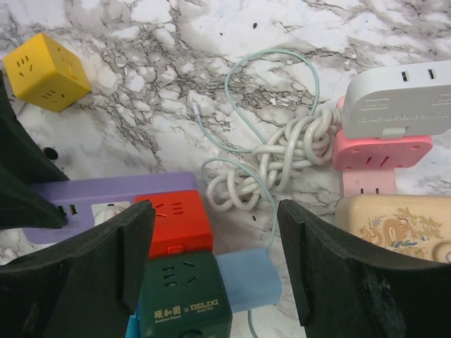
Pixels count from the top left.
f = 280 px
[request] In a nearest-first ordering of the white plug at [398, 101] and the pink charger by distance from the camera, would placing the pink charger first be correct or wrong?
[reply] Wrong
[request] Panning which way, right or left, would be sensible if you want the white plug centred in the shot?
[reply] Right
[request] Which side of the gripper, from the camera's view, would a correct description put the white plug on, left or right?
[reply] Right
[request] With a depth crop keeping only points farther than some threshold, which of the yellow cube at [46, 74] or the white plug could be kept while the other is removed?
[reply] The yellow cube
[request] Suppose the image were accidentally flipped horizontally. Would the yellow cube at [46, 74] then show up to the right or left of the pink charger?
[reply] Right
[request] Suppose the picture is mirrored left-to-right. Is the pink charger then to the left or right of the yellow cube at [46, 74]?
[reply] Left
